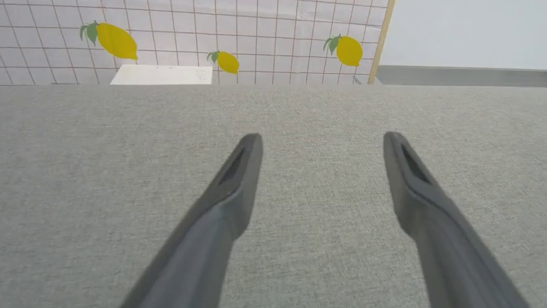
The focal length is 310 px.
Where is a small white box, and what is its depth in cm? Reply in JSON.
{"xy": [161, 75], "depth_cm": 72.9}
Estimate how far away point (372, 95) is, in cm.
34.6
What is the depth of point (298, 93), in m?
0.330
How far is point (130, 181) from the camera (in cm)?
20.6
